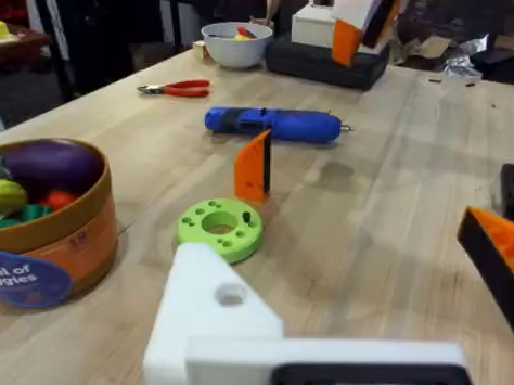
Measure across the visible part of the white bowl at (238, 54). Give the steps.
Physical size ≈ 12.5 cm
Edges: (206, 45), (267, 45)
Size in pixels = 267 − 206 = 61 px
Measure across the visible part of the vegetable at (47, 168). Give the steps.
Physical size ≈ 4.7 cm
Edges: (45, 139), (50, 190)
Size in pixels = √((50 − 45)² + (190 − 139)²) = 51 px
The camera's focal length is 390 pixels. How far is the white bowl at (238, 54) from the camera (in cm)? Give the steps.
Distance = focal length × physical size / size in pixels = 390 × 12.5 / 61 = 79.9 cm
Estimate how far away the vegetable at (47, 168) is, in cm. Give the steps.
Distance = focal length × physical size / size in pixels = 390 × 4.7 / 51 = 35.9 cm
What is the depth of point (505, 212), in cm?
46.9
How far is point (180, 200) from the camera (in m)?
0.472
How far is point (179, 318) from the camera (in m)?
0.122
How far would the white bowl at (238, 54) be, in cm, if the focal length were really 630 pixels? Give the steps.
Distance = focal length × physical size / size in pixels = 630 × 12.5 / 61 = 129.1 cm
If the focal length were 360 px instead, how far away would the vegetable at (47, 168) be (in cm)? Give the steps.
Distance = focal length × physical size / size in pixels = 360 × 4.7 / 51 = 33.2 cm
